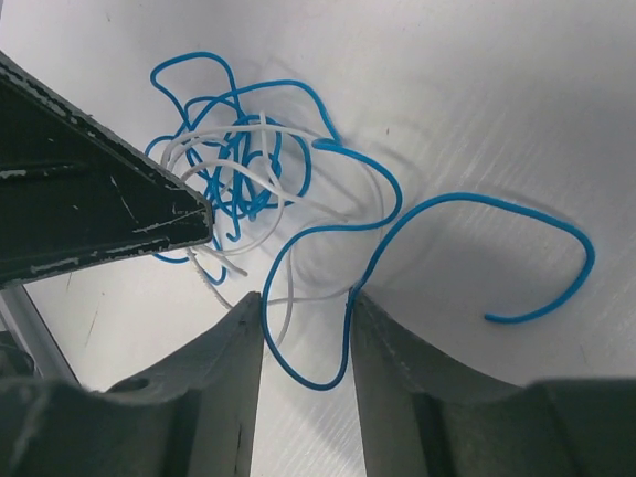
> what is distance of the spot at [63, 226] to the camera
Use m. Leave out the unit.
0.102
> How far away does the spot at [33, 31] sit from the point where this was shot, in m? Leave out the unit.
0.312
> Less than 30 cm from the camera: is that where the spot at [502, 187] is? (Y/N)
Y
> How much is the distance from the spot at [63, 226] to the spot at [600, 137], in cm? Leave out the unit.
13.4
